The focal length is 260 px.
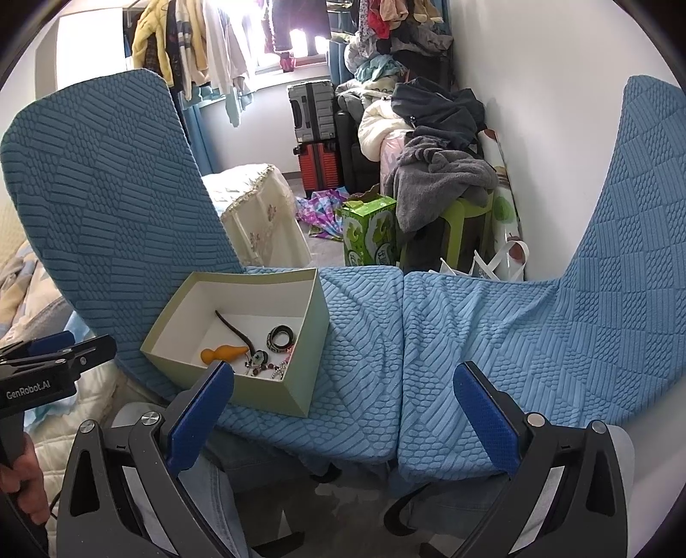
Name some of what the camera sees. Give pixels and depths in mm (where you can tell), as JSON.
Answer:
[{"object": "green carton", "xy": [370, 233], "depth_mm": 897}, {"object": "pale green open box", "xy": [274, 391], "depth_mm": 264}, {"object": "black patterned bangle", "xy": [281, 337]}, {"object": "orange gourd pendant", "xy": [222, 354]}]

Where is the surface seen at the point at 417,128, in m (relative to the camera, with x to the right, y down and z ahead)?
(0.285, -0.586, 0.817)

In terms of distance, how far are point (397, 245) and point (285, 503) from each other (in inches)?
37.25

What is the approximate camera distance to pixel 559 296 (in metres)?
0.405

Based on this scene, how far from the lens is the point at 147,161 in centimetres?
30.6

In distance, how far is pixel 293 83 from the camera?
5.263 ft

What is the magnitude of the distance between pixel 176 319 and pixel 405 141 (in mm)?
932

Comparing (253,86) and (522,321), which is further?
(253,86)

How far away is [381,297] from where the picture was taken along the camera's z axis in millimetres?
461

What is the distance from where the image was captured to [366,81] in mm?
1156

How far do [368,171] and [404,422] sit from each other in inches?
55.65

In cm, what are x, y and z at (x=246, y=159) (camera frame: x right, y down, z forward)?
(-88.2, -119.8, 215.3)

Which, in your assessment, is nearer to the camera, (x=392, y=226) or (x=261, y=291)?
(x=261, y=291)

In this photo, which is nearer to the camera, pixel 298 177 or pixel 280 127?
pixel 280 127

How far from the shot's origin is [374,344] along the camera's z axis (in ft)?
1.268

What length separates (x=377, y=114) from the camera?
1099 millimetres

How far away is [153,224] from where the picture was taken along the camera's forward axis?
335 millimetres

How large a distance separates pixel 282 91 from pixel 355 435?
7.598 feet
